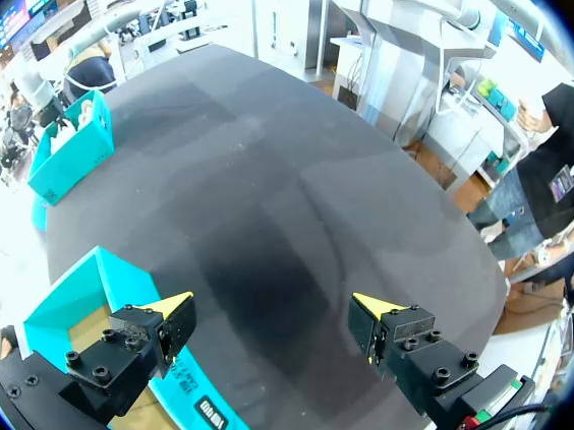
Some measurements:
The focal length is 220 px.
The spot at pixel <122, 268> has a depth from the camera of 9 inches.
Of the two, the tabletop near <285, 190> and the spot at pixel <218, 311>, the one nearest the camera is the spot at pixel <218, 311>.
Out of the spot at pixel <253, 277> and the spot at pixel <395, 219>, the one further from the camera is the spot at pixel <395, 219>.
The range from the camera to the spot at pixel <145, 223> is 15 inches.
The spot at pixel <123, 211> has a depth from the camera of 15 inches.
